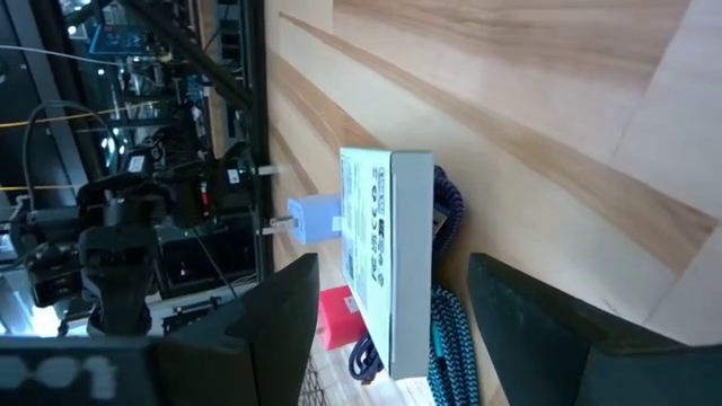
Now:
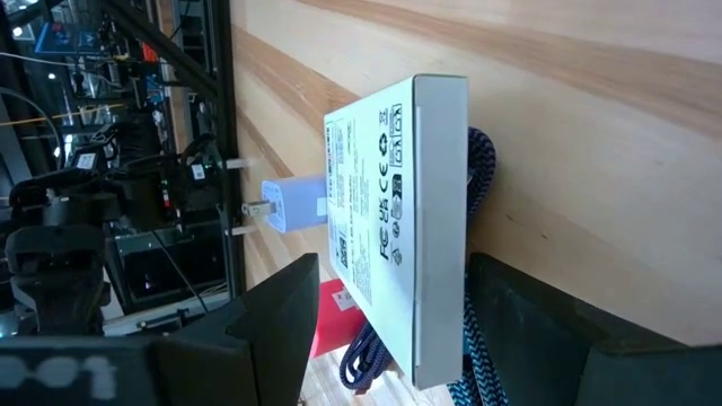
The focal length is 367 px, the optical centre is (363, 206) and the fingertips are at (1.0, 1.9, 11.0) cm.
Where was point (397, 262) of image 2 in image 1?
[381, 284]
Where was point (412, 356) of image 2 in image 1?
[389, 355]
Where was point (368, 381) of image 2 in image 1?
[372, 374]
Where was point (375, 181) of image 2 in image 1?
[369, 218]
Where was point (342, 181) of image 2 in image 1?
[350, 208]
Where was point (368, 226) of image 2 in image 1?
[365, 251]
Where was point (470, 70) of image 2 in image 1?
[450, 131]
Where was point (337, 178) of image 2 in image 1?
[347, 205]
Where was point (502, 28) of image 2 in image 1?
[471, 103]
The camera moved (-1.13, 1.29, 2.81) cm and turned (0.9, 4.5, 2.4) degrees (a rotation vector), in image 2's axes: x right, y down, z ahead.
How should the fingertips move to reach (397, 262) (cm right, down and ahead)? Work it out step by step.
Match in image 1: (381, 284)
Lens distortion: small
Corrected for the turn = (381, 284) rotated by (-0.9, -4.5, -2.4) degrees = (356, 290)
Shift in x = 356 - 397 = -41 px
Pixels from centre = 356 - 363 = -7 px
Depth = (focal length · move right - pixels from centre · move ahead) / shift = (367 · (-1.13) - (-7) · 2.81) / (-41) = (-414.71 - (-19.67)) / (-41) = -395.04 / (-41) = 9.6 cm
Right of the camera = (x - centre x) · depth / focal length = (397 - 363) · 9.6 / 367 = 0.9 cm
Down from the camera = (y - centre y) · depth / focal length = (262 - 206) · 9.6 / 367 = 1.5 cm
Offset = (right, down, depth) - fingertips = (0.9, 1.5, 9.6) - (1.0, 1.9, 11.0) = (-0.1, -0.4, -1.4) cm
If I closed now, would that point be between the fingertips? yes
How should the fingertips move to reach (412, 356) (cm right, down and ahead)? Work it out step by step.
Match in image 1: (389, 355)
Lens distortion: small
Corrected for the turn = (389, 355) rotated by (-0.9, -4.5, -2.4) degrees = (367, 361)
Shift in x = 367 - 412 = -45 px
Pixels from centre = 367 - 363 = 4 px
Depth = (focal length · move right - pixels from centre · move ahead) / shift = (367 · (-1.13) - 4 · 2.81) / (-45) = (-414.71 - 11.24) / (-45) = -425.95 / (-45) = 9.5 cm
Right of the camera = (x - centre x) · depth / focal length = (412 - 363) · 9.5 / 367 = 1.3 cm
Down from the camera = (y - centre y) · depth / focal length = (356 - 206) · 9.5 / 367 = 3.9 cm
Offset = (right, down, depth) - fingertips = (1.3, 3.9, 9.5) - (1.0, 1.9, 11.0) = (0.3, 2.0, -1.5) cm
If I closed now, would that point be between the fingertips? maybe
